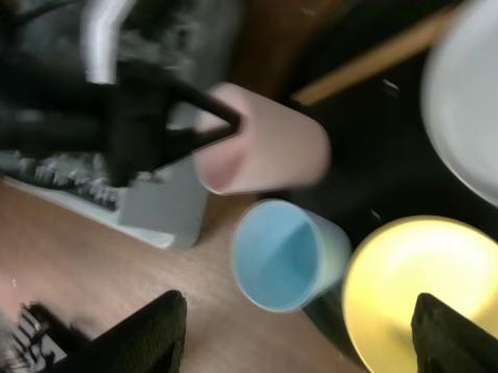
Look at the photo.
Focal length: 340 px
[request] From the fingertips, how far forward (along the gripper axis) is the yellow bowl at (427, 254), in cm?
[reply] Roughly 13.9 cm ahead of the tips.
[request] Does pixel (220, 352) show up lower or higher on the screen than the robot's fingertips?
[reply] Pixel (220, 352) is lower in the frame.
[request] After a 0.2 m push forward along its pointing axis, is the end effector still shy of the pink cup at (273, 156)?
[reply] no
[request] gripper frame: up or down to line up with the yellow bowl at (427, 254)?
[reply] To aim directly at the yellow bowl at (427, 254), the end effector must shift, in its own frame, down.
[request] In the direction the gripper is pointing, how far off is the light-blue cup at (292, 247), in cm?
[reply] 17.4 cm forward.
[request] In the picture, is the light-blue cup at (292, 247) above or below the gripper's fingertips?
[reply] The light-blue cup at (292, 247) appears above the gripper's fingertips in the picture.
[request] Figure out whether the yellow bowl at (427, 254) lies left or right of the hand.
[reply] Right, as far as I can tell.
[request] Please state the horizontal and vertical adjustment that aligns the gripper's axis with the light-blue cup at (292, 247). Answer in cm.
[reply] Move the gripper 0.5 cm to the left and 10.0 cm down.
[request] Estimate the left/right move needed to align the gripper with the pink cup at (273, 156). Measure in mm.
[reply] 19 mm to the left, more or less.
